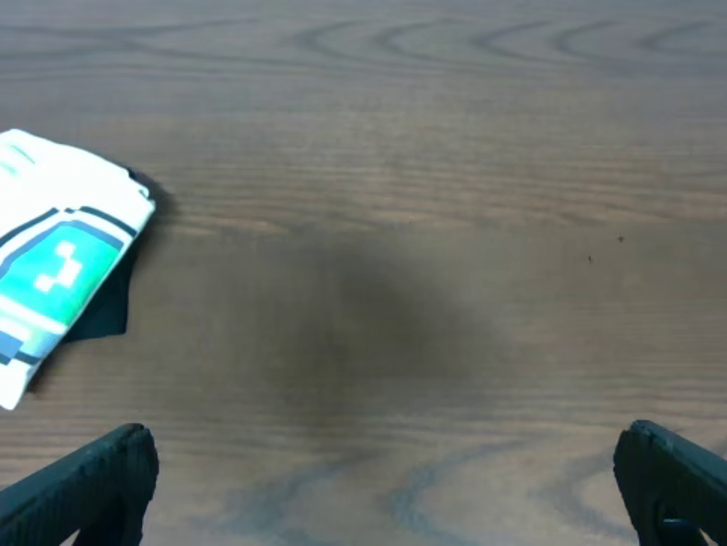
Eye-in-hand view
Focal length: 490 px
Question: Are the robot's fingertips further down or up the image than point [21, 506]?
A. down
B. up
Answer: B.

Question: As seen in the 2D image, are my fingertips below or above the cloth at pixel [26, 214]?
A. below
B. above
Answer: A.

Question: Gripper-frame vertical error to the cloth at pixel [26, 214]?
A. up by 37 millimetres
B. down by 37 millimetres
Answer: B.

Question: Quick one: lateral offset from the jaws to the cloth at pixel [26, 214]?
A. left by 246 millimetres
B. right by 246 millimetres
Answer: A.

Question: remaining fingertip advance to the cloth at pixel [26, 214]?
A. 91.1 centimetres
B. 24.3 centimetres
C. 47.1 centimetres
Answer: B.

